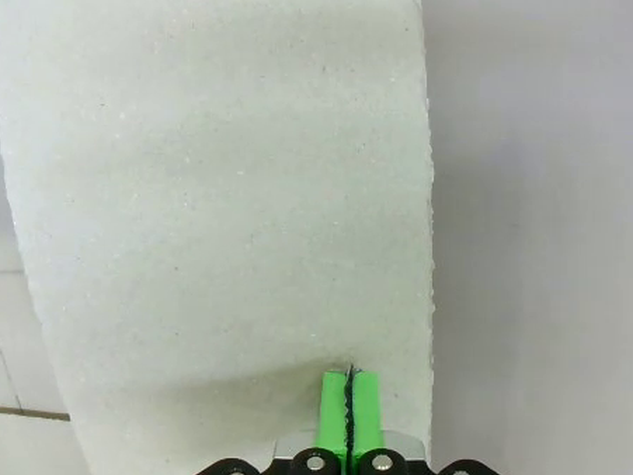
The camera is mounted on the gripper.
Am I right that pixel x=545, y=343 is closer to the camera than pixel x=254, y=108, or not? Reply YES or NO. NO.
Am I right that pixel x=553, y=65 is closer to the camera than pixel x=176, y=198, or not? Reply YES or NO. NO.
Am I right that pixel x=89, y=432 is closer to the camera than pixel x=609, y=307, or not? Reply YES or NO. YES.
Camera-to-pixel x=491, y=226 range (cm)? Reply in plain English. Approximately 21.7 cm.
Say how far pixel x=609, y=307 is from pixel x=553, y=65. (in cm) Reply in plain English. Roughly 12.0 cm in a straight line.
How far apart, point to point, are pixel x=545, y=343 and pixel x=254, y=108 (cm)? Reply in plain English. Roughly 18.8 cm in a straight line.
